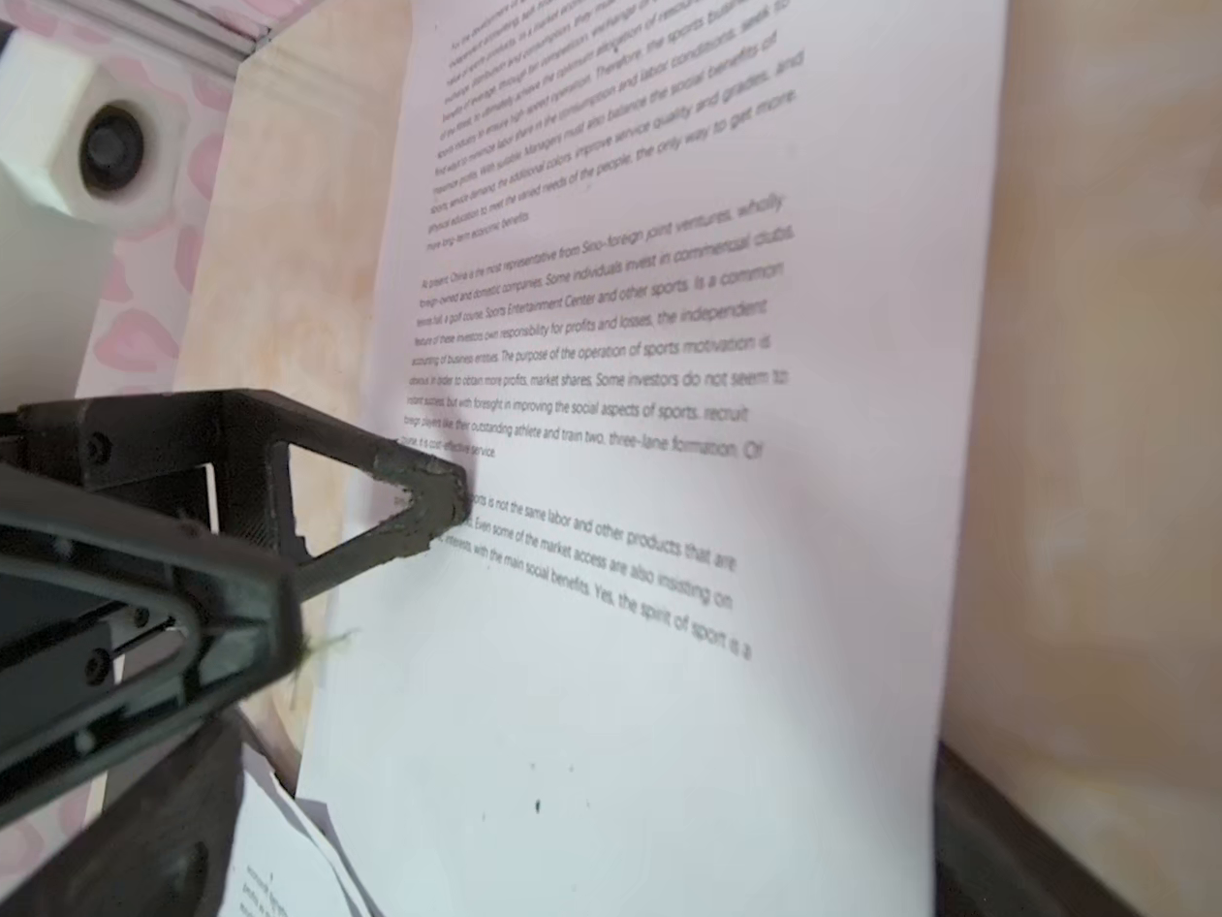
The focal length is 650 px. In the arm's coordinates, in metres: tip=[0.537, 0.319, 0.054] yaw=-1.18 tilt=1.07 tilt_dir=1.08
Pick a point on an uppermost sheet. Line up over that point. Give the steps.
Uppermost sheet: pixel (620, 745)
Spot straight below the gripper: (713, 712)
Offset right in the picture ~ -0.024 m
Offset up in the picture ~ -0.008 m
Picture right, in the arm's axes = (cos(yaw), sin(yaw)) = (cos(-1.18), sin(-1.18)) = (0.381, -0.925)
Picture up, in the arm's axes = (-sin(yaw), cos(yaw)) = (0.925, 0.381)
Move = offset right * picture right + offset up * picture up = -0.024 * (0.381, -0.925) + (-0.008) * (0.925, 0.381) = (-0.017, 0.019) m
New position = tip + move = (0.537, 0.319) + (-0.017, 0.019) = (0.520, 0.338) m
Distance to move = sqrt((-0.017)**2 + 0.019**2) = 0.025 m
Lined up to begin with (within 0.02 m)? 0.025 >= 0.02, so no
